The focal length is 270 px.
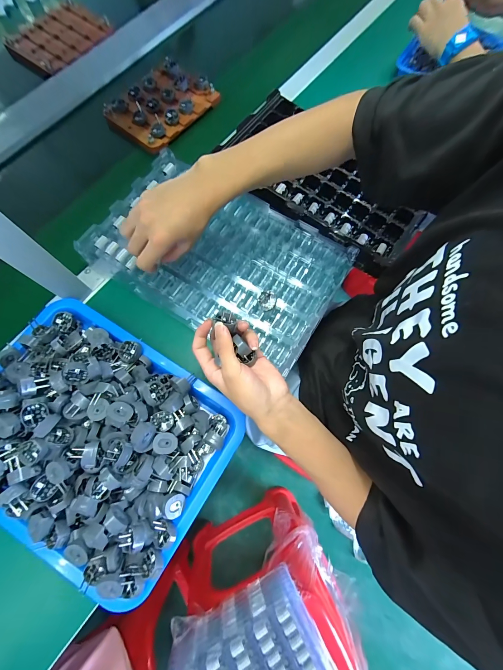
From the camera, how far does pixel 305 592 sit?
0.53 m

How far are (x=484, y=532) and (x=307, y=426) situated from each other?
0.17 m

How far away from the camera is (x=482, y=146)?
0.23m

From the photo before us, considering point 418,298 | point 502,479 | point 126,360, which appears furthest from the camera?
point 126,360

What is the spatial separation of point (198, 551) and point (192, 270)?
0.99m

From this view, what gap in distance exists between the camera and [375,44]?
645 millimetres

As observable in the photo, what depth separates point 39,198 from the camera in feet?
1.93

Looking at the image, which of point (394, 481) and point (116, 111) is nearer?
point (394, 481)

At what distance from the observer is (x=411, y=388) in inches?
8.54

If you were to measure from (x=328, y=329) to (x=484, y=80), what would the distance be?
347 millimetres

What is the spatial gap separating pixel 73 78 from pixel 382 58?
69.6 cm

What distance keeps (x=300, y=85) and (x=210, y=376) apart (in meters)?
0.63

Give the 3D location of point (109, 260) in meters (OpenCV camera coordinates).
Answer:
(-0.216, -0.112, 0.407)

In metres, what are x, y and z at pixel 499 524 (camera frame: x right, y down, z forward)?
(0.142, 0.109, 0.155)

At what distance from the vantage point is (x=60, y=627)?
47.1 cm

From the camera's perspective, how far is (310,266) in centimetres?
42.9

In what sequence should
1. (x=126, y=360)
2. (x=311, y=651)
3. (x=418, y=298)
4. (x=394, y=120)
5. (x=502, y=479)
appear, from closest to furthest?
(x=502, y=479) → (x=418, y=298) → (x=394, y=120) → (x=126, y=360) → (x=311, y=651)

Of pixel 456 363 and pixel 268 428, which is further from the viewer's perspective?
pixel 268 428

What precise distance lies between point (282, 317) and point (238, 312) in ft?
0.23

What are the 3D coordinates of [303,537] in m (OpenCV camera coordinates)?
(0.134, 0.529, 0.693)

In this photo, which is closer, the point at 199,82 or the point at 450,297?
the point at 450,297

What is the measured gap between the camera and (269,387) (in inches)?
12.15

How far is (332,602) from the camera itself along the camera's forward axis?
0.59m
